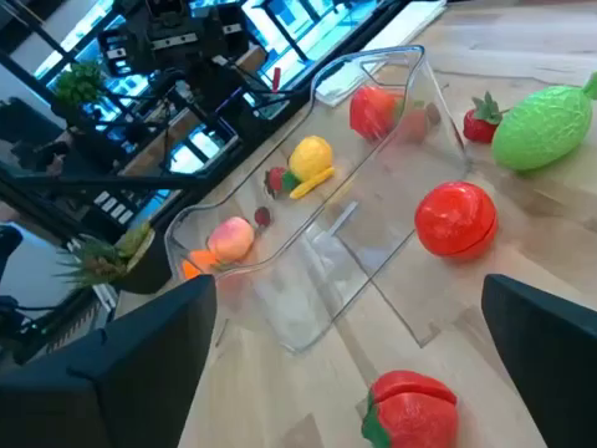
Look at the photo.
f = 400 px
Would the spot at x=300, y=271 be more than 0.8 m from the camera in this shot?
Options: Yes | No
No

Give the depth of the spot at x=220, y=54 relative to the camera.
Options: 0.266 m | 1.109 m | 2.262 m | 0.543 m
0.543 m

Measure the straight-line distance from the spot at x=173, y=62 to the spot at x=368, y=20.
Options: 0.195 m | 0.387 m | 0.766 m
0.387 m

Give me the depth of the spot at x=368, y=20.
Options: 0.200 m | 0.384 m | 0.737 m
0.737 m

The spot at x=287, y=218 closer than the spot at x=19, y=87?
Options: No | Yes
Yes

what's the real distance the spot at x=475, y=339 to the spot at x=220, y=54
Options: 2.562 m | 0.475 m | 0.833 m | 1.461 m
0.475 m

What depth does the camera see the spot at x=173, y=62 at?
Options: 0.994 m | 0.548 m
0.548 m

